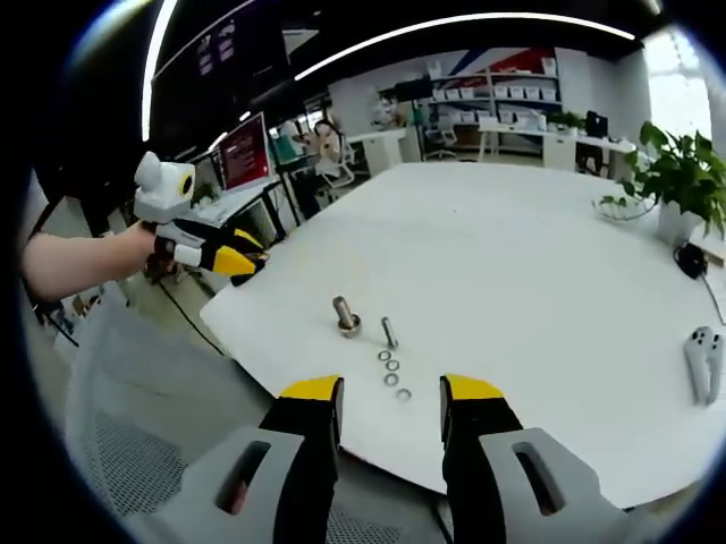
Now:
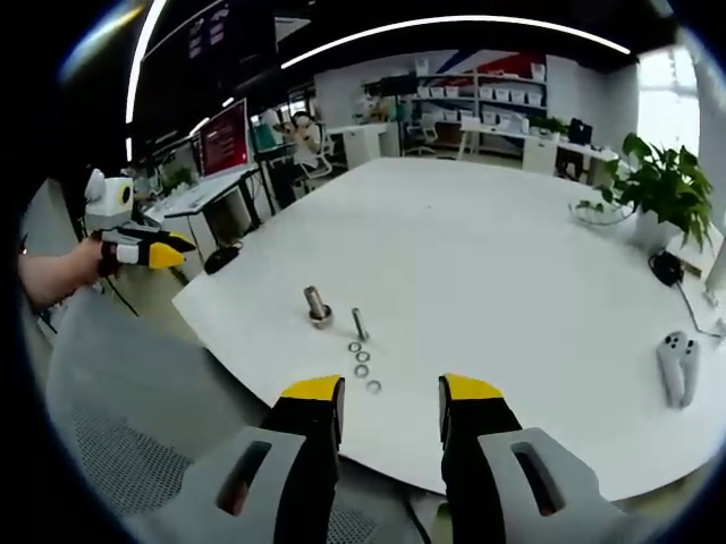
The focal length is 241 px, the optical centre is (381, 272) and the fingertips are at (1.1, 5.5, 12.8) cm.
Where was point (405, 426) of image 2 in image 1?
[433, 434]
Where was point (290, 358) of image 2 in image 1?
[319, 368]
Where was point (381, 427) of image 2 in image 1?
[409, 435]
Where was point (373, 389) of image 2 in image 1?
[402, 397]
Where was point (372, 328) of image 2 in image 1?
[401, 336]
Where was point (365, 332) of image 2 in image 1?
[395, 341]
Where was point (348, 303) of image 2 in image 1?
[377, 312]
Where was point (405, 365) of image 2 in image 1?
[434, 372]
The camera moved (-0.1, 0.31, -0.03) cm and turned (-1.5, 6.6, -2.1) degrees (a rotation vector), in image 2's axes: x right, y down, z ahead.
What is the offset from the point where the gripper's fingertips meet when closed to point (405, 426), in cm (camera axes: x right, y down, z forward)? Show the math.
Same point in image 1: (433, 434)
Lens distortion: too large to triangulate
Depth by eye ≈ 22.5 cm
Right of the camera ≈ 2.6 cm
Down from the camera ≈ 17.0 cm
Offset = (right, down, depth) - fingertips = (2.6, 17.0, 22.5) - (1.1, 5.5, 12.8) = (1.5, 11.5, 9.7) cm
If I closed now, would that point be between the fingertips? no
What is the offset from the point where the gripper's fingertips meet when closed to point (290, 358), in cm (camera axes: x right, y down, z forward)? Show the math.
Same point in image 1: (319, 368)
Lens distortion: small
With the camera's turn undone = (319, 368) rotated by (1.5, -6.6, 2.1) degrees = (286, 361)
Shift in x = 286 - 290 = -4 px, too small to triangulate
Depth by eye ≈ 31.2 cm
Right of the camera ≈ -13.0 cm
Down from the camera ≈ 12.4 cm
Offset = (right, down, depth) - fingertips = (-13.0, 12.4, 31.2) - (1.1, 5.5, 12.8) = (-14.1, 6.9, 18.4) cm
If I closed now, would that point be between the fingertips? no
